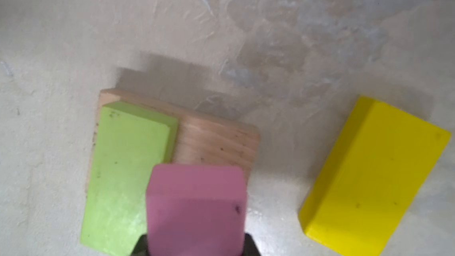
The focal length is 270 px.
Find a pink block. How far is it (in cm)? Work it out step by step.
Location: (196, 198)
Opposite edges: (149, 252), (241, 255)
Span in the image = √((241 − 149)² + (255 − 252)²) = 92 px
Physical span ≈ 2.7 cm
Distance from the camera = focal length × physical span / span in the image = 270 × 2.7 / 92 = 7.9 cm
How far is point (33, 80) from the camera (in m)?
0.147
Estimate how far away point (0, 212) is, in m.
0.162
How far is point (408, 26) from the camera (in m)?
0.111
